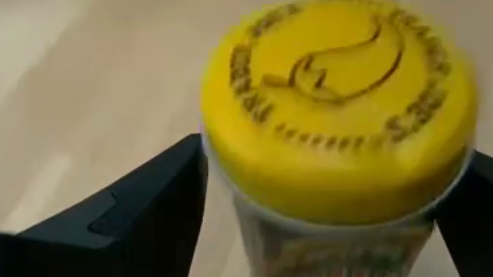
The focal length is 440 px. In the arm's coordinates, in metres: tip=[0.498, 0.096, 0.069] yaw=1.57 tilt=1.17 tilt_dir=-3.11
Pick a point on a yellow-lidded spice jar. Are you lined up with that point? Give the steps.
Yellow-lidded spice jar: at (339, 123)
Going straight down, the gripper lands at: (306, 154)
Offset right in the image: about 0.003 m
Offset up in the image: about -0.023 m (measured in the arm's xy plane; from this camera angle, the point appears above the landing spot)
Image right, in the arm's axes = (cos(yaw), sin(yaw)) = (cos(1.57), sin(1.57)) = (0.001, 1.000)
Image up, in the arm's axes = (-sin(yaw), cos(yaw)) = (-1.000, 0.001)
Move = offset right * image right + offset up * image up = 0.003 * (0.001, 1.000) + (-0.023) * (-1.000, 0.001) = (0.023, 0.003) m
Target = tip + move = (0.498, 0.096) + (0.023, 0.003) = (0.521, 0.099) m
Distance to move = sqrt(0.023^2 + 0.003^2) = 0.023 m
Lined up (within 0.02 m)? 0.023 >= 0.02, so no
